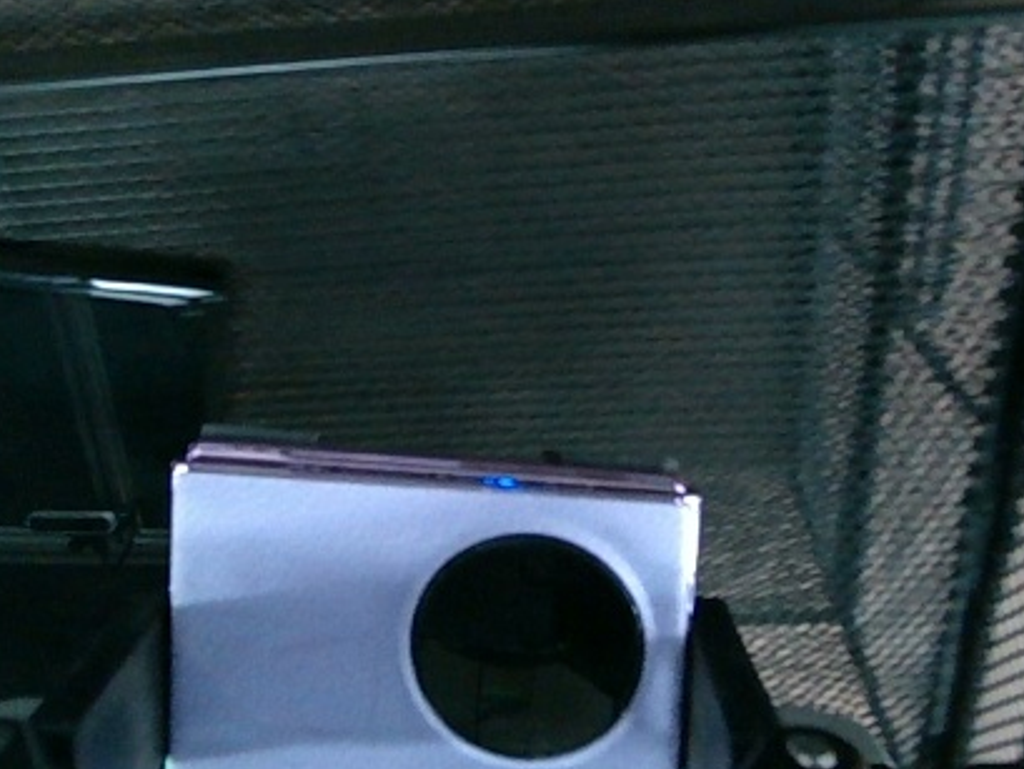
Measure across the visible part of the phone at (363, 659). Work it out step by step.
Actual span ≈ 7.2 cm
Edge pixels: (174, 656), (682, 666)
Span in the image = sqrt((682 - 174)^2 + (666 - 656)^2) = 508 px
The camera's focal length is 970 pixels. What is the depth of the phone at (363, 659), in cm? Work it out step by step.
Depth = focal length * actual span / span in the image = 970 * 7.2 / 508 = 13.7 cm
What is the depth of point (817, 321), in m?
0.295
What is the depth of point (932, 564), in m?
0.206
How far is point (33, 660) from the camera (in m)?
0.184
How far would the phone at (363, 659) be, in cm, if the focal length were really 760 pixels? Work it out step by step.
Depth = focal length * actual span / span in the image = 760 * 7.2 / 508 = 10.8 cm
